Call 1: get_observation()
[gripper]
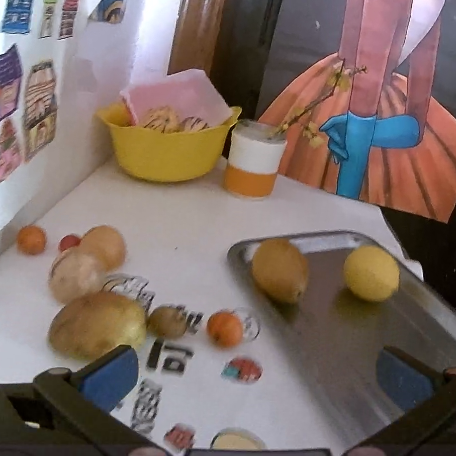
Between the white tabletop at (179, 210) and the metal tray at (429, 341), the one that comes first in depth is the metal tray.
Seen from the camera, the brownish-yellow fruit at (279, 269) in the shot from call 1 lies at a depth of 34.3 cm.
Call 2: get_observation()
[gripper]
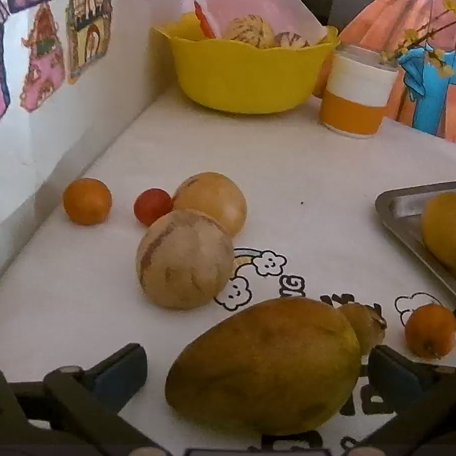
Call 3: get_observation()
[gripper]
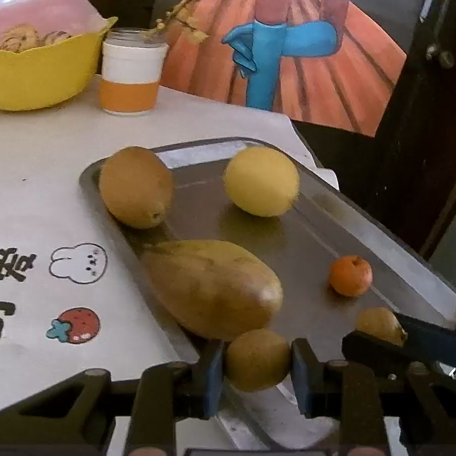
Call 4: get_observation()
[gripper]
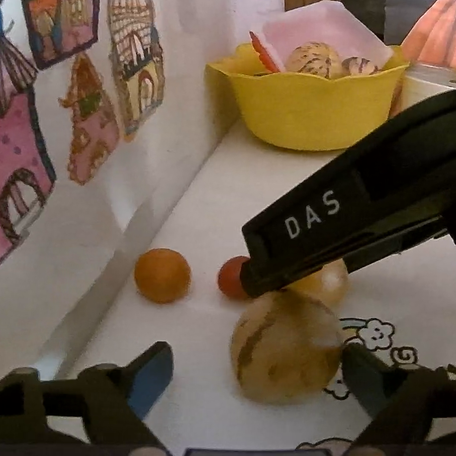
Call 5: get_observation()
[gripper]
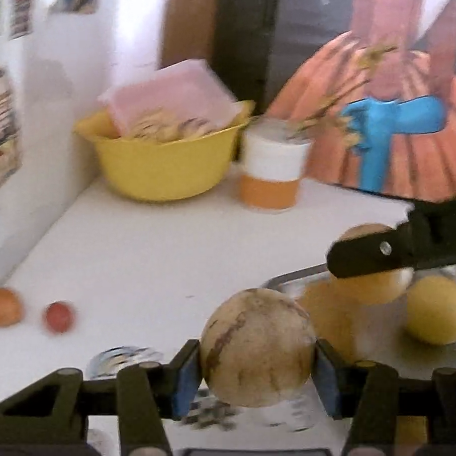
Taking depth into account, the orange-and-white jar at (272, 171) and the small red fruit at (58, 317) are 29.1 cm apart.
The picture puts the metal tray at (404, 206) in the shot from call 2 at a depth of 30.0 cm.
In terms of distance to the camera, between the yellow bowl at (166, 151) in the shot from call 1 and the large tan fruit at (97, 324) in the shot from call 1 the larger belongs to the yellow bowl.
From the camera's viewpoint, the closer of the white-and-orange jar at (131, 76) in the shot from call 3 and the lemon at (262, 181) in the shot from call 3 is the lemon.
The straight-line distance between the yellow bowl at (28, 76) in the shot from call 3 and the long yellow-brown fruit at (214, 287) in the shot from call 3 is 36.7 cm.
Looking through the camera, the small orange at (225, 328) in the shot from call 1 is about 28.6 cm away.
